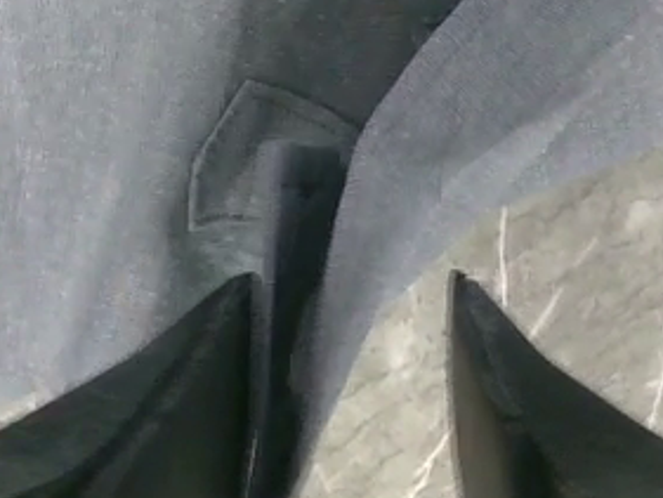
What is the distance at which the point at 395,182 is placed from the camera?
162 millimetres

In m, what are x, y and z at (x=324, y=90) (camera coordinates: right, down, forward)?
(-0.001, -0.031, 0.183)

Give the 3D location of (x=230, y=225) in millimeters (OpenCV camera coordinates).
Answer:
(-21, -5, 195)

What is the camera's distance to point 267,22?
17.7cm

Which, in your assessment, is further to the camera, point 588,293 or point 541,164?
point 588,293

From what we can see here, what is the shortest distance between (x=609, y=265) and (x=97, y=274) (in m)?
0.122

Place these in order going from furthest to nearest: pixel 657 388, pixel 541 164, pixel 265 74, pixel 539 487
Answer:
1. pixel 657 388
2. pixel 541 164
3. pixel 265 74
4. pixel 539 487

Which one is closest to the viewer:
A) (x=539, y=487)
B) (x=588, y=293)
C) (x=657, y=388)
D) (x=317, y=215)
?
(x=539, y=487)

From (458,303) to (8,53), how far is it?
9.5 centimetres

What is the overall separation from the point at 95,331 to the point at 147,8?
3.11 inches

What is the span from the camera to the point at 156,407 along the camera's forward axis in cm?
9.5

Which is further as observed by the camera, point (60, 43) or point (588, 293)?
point (588, 293)

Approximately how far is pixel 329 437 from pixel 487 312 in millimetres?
130

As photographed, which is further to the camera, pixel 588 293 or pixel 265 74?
pixel 588 293

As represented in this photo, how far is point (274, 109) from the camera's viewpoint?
0.183 m

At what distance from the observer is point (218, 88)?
0.604 feet

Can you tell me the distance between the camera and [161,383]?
3.99 inches

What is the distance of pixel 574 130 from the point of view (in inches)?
7.85

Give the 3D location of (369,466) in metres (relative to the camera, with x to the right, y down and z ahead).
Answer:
(0.011, 0.058, 0.254)

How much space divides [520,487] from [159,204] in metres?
0.135

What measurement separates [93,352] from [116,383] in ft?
0.393

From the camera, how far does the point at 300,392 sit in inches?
5.99

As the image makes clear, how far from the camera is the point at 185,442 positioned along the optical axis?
0.337 ft
